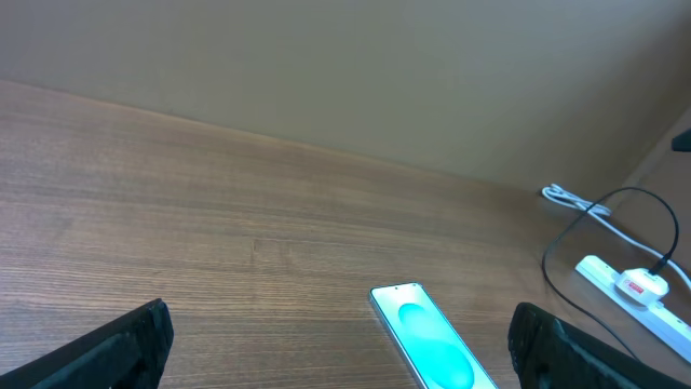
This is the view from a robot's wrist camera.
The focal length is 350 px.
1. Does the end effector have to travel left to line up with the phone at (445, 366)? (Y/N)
N
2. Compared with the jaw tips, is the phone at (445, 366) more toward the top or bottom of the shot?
bottom
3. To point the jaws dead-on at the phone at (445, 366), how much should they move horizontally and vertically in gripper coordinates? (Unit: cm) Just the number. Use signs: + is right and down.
[8.9, 20.0]
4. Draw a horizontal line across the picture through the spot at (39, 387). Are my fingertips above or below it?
above
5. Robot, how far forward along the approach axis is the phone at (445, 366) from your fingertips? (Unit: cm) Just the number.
14.0
